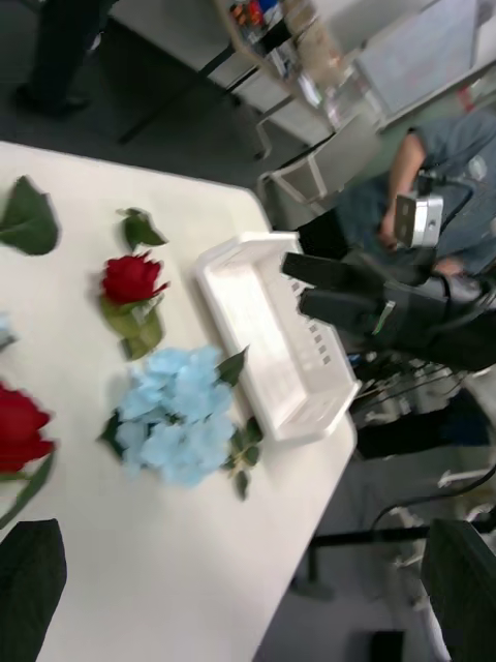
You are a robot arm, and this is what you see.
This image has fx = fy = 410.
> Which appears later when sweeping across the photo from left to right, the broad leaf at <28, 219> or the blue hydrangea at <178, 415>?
the blue hydrangea
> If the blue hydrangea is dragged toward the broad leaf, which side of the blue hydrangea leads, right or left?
left
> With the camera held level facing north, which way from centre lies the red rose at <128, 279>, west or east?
west
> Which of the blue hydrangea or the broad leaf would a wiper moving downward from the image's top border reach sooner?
the broad leaf
